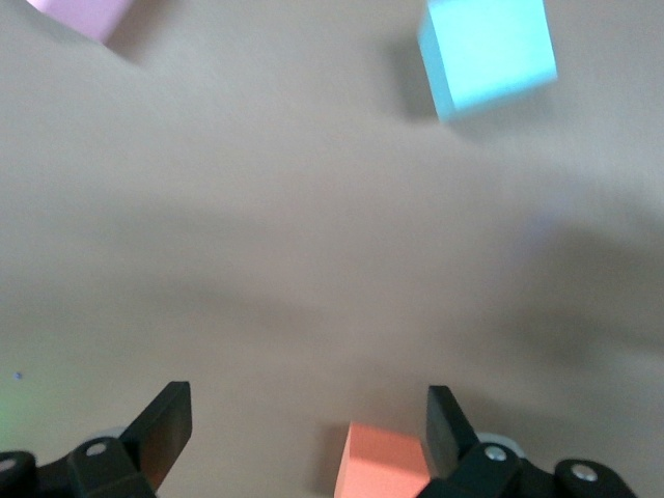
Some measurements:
### If the gripper moves right in the camera's view, relative to the pale pink block located at (x=384, y=464) is it heading toward it or away from it?
toward it

### The light blue block located at (x=488, y=51) is not as close as the pale pink block located at (x=384, y=464) to which side edge of the photo, left or right?
left

### Viewing this photo on a small screen that starts at the top and scrolls down, which of the pale pink block located at (x=384, y=464) or the light blue block located at (x=488, y=51) comes into view first?
the light blue block

